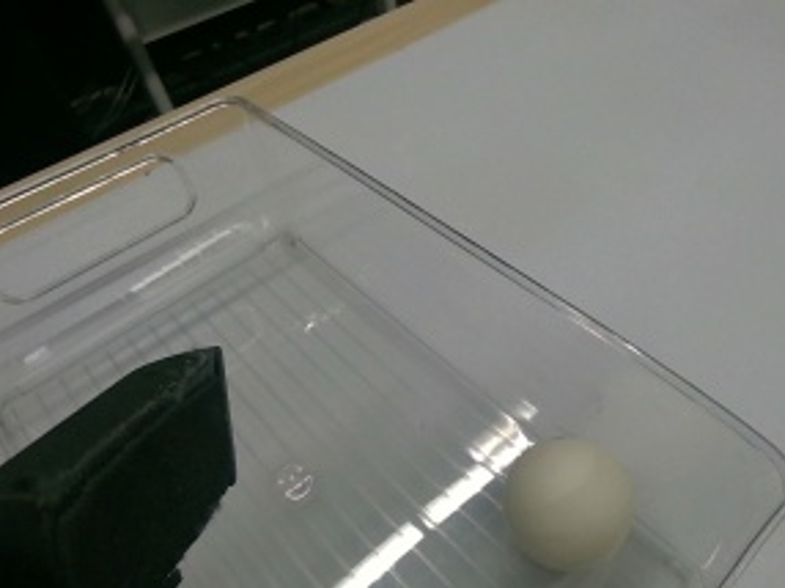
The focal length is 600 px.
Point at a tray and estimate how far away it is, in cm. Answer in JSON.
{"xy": [215, 240], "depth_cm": 31.7}
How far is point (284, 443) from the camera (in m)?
0.235
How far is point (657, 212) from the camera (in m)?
0.308
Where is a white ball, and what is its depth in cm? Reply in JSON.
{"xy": [569, 487], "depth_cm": 17.4}
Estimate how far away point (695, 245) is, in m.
0.290
